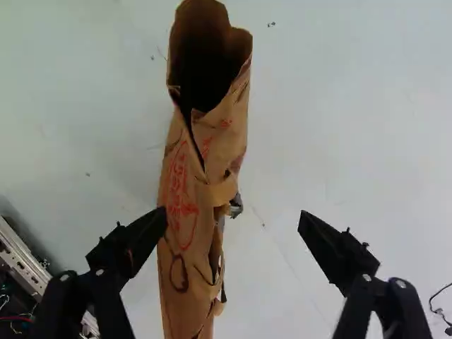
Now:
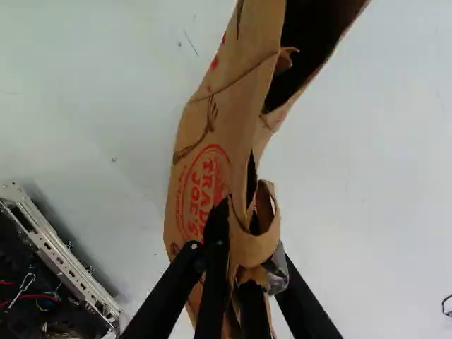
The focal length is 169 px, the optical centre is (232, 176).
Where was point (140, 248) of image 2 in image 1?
hidden
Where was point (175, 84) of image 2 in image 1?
[149, 96]
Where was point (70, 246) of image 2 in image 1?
[45, 265]
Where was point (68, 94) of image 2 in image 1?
[39, 109]
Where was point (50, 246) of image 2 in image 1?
[24, 266]
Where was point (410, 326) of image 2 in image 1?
hidden
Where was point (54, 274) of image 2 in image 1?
[29, 294]
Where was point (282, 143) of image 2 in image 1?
[259, 151]
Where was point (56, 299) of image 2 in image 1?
[33, 320]
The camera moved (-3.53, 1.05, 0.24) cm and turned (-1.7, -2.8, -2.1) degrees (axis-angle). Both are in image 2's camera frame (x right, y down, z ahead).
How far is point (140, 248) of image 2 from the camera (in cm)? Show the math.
Same point in image 1: hidden, so can't triangulate
Depth by eye: about 53.5 cm
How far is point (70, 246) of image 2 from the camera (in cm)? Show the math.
Same point in image 1: (45, 265)
Lens distortion: too large to triangulate
Depth by eye: about 48.0 cm
